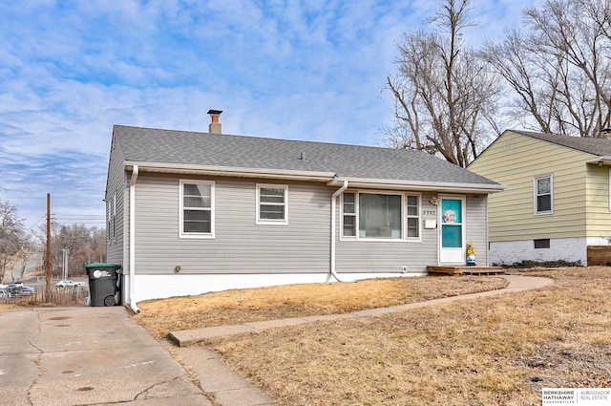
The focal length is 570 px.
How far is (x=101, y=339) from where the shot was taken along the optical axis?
28.7 ft

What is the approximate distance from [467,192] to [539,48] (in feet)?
68.9

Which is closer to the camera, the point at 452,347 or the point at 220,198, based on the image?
the point at 452,347

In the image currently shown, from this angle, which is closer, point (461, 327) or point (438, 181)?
point (461, 327)

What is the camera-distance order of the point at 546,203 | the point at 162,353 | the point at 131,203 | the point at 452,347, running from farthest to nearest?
the point at 546,203 > the point at 131,203 > the point at 162,353 > the point at 452,347

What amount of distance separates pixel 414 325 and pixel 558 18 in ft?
99.2

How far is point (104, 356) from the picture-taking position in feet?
24.5

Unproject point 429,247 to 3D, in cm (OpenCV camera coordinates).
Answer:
(348, 126, 1614)

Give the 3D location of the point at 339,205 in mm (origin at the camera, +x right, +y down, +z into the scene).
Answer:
(906, 77, 15320)

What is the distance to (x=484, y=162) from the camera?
864 inches

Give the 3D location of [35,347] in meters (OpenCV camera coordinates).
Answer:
(-3.80, 2.03, 8.06)

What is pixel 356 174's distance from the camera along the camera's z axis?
49.9 ft

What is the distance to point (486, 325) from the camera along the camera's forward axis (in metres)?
7.30

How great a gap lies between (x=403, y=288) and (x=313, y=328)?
447 cm

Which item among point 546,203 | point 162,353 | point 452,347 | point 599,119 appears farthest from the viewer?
point 599,119

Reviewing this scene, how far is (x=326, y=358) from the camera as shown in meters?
6.39

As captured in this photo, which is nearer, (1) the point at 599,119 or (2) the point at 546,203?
(2) the point at 546,203

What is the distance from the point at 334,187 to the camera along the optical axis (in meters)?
15.2

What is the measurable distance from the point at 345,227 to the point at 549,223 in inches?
299

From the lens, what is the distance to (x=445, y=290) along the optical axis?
11.5 meters

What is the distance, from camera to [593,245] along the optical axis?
17.2m

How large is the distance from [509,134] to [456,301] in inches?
500

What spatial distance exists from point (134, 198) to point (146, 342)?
5.38 meters
